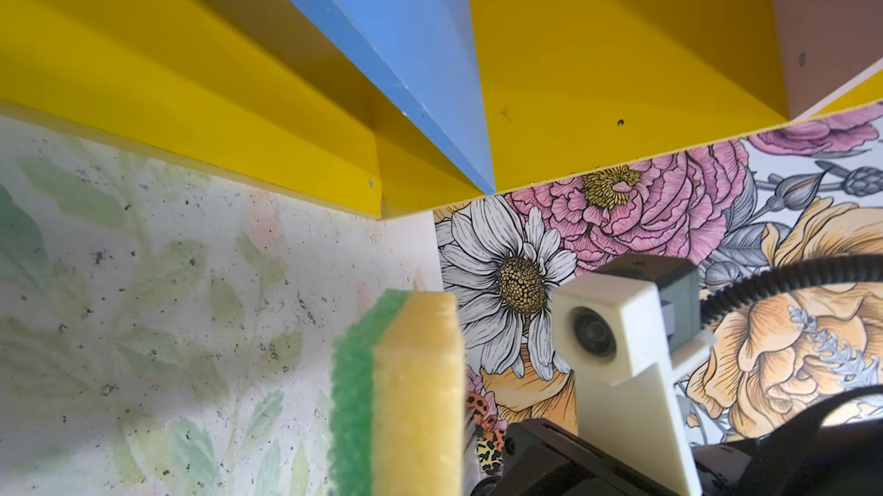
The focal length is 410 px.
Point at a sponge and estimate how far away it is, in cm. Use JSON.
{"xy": [411, 483], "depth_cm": 6.4}
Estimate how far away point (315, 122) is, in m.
0.367
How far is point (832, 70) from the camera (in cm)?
29.2
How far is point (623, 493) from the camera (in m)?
0.149
